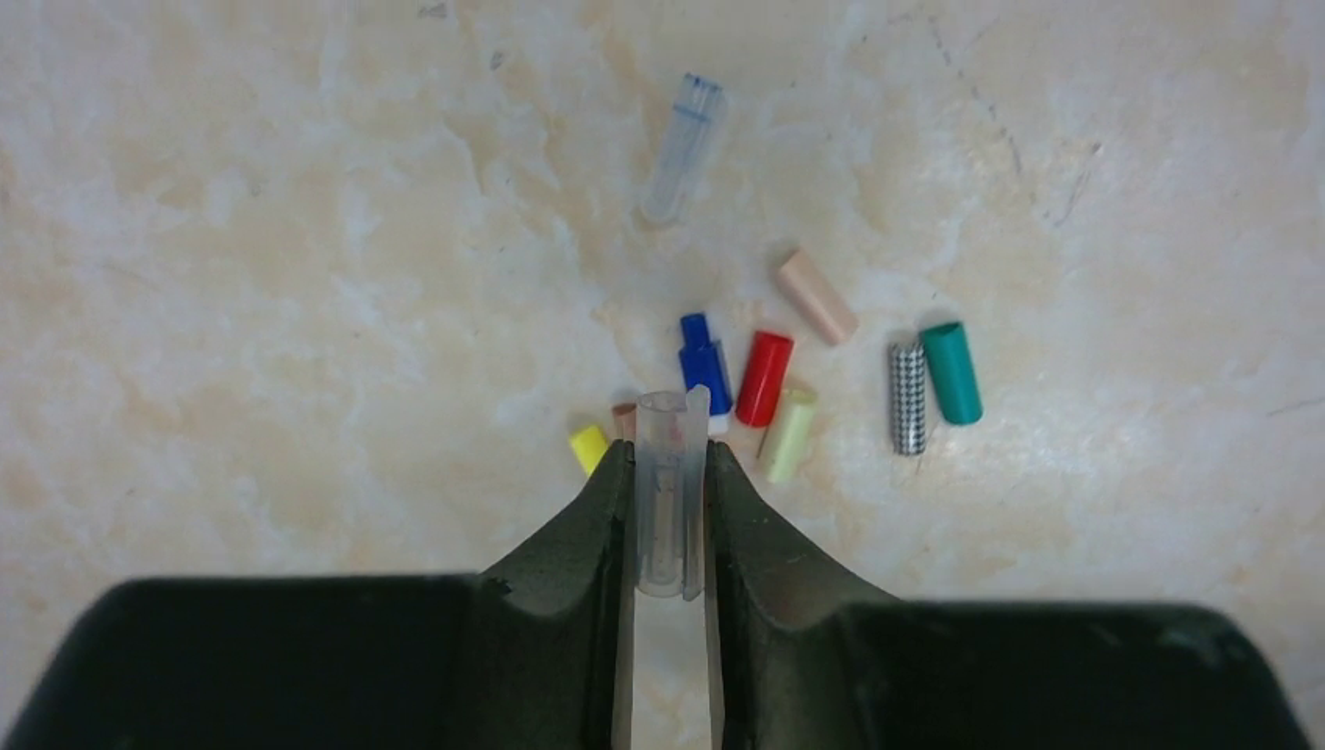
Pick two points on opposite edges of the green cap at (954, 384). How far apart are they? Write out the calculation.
Actual span ~ 3.1 cm
Edge pixels: (940, 325), (964, 423)
Span in the image = sqrt((964 - 940)**2 + (423 - 325)**2) = 101 px
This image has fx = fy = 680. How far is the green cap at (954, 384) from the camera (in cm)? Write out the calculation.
Distance = focal length * actual span / span in the image = 680 * 3.1 / 101 = 20.9 cm
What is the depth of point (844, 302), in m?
0.210
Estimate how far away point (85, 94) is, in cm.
25.2
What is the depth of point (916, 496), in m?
0.226
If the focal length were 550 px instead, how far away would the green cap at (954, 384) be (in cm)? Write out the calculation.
Distance = focal length * actual span / span in the image = 550 * 3.1 / 101 = 16.9 cm
